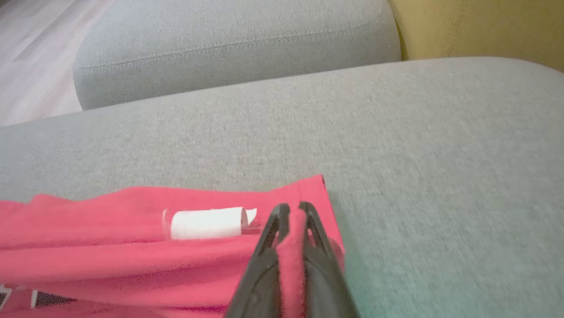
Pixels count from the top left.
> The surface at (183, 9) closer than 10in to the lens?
Nope
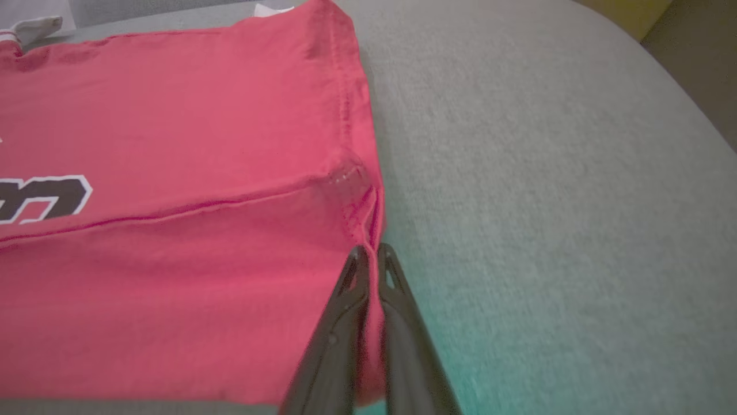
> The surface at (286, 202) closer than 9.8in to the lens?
Yep
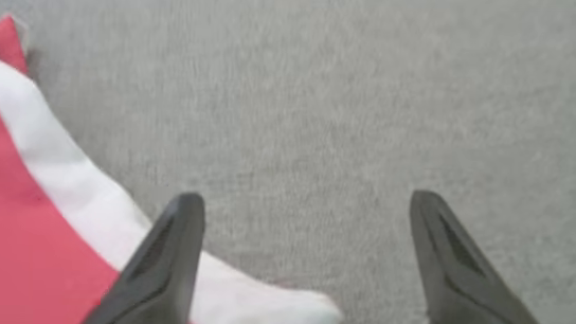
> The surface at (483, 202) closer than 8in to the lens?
Yep
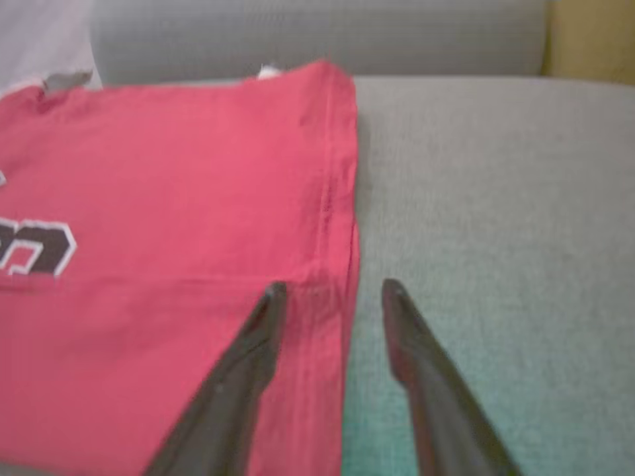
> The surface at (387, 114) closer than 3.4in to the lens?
Nope
